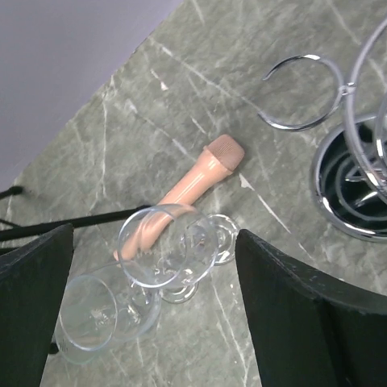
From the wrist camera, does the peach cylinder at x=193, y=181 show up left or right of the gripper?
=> It's right for the peach cylinder at x=193, y=181.
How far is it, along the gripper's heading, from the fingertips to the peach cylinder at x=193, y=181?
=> That'd be 19.2 cm.
